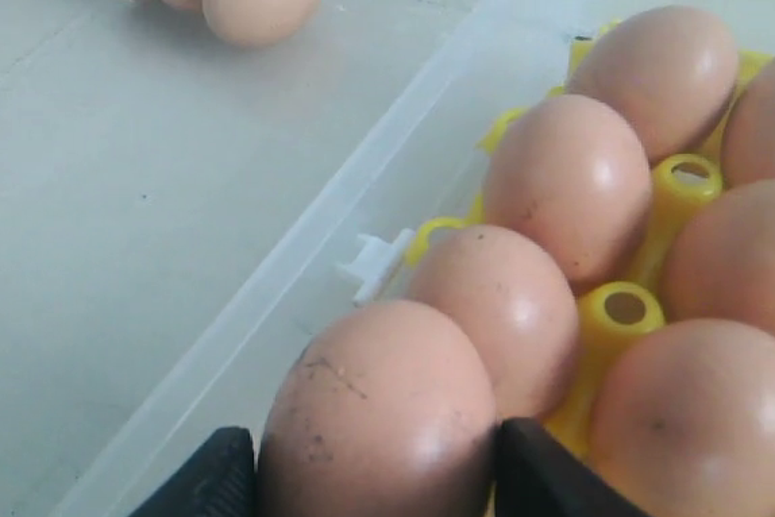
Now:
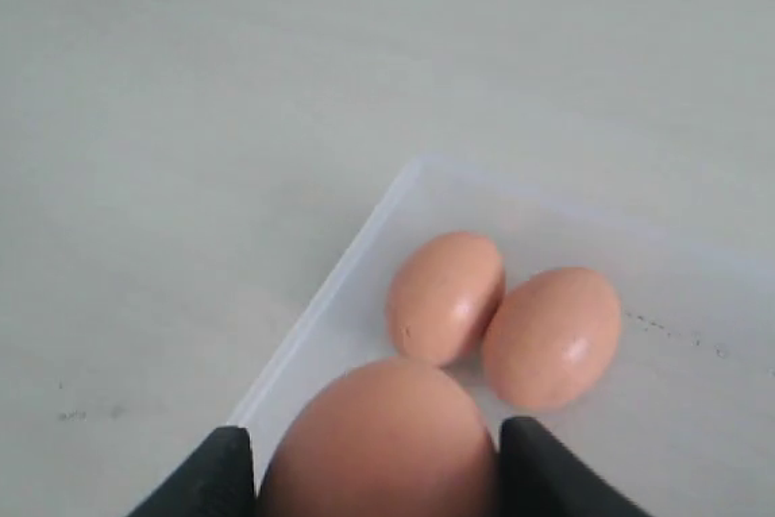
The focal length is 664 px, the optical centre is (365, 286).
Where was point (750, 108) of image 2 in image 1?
out of view
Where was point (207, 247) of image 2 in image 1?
out of view
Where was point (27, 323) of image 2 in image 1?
out of view
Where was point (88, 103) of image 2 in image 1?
out of view
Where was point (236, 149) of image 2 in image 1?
out of view
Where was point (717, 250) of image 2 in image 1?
out of view
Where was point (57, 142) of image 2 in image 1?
out of view
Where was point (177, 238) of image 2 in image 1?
out of view
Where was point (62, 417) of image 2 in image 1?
out of view
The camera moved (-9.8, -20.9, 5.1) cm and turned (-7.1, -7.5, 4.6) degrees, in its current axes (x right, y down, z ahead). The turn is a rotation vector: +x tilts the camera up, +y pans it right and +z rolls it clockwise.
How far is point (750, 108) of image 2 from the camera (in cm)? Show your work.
In image 1: out of view, so can't triangulate
Depth ≈ 30.0 cm
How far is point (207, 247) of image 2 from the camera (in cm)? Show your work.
In image 1: out of view, so can't triangulate
Depth ≈ 34.6 cm
